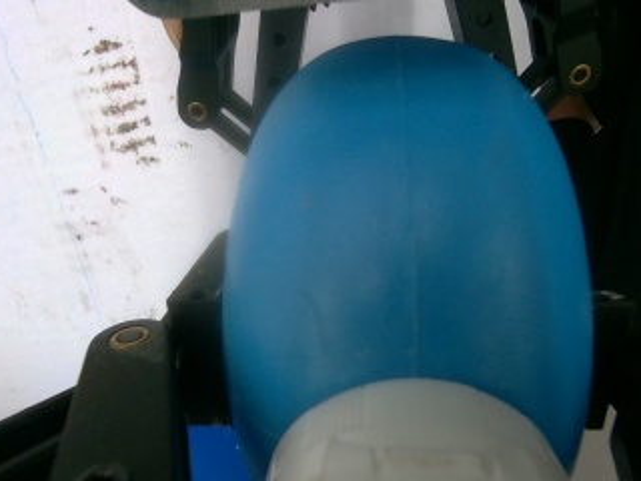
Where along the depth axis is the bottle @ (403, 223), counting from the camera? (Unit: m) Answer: 0.065 metres.
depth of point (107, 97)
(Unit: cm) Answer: 26.2 centimetres, roughly.
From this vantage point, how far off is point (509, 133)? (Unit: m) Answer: The depth is 0.070 metres.
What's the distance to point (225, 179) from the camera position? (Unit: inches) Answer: 10.7 inches from the camera.
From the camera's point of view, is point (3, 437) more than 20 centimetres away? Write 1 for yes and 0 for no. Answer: 0
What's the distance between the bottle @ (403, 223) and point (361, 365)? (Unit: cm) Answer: It comes to 2.2 centimetres.
